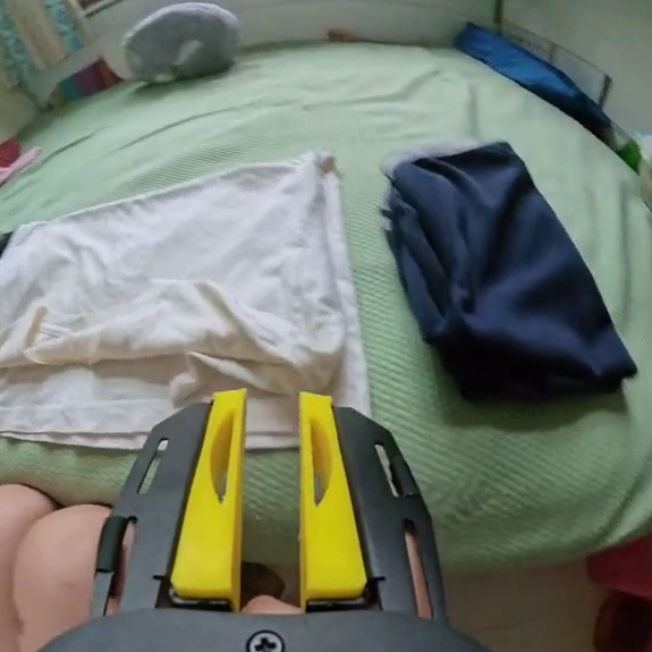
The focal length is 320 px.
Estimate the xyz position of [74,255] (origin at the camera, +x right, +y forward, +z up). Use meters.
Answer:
(-0.348, 0.362, 0.122)

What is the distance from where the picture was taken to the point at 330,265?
298 mm

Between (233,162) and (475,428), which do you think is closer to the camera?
(475,428)

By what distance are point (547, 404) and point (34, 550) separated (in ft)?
1.540

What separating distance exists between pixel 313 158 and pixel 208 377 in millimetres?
303

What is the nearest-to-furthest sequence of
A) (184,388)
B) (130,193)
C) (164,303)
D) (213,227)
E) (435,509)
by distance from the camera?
(435,509), (184,388), (164,303), (213,227), (130,193)

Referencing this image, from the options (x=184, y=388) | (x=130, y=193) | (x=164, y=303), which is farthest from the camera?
(x=130, y=193)

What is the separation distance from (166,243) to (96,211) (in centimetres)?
20.3

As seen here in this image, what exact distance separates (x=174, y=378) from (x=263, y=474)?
0.390 feet

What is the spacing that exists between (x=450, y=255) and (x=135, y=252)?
0.347 meters

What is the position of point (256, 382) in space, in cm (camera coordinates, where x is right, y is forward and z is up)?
(-5.5, 24.6, -4.4)

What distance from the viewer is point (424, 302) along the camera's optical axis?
24.2 cm

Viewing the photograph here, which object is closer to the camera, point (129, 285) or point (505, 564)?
point (505, 564)

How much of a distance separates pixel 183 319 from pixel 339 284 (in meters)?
0.149

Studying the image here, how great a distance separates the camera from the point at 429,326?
0.229 metres

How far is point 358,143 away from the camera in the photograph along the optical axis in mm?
446

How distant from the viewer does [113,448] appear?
227 mm

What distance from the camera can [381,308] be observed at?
285 millimetres

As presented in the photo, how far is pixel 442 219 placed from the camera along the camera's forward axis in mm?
266

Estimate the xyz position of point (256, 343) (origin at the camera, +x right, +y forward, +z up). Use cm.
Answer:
(-5.5, 24.9, -1.3)

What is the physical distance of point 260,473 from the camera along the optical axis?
21.7 centimetres

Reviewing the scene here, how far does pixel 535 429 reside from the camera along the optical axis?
0.231 m

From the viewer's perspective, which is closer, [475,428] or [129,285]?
[475,428]
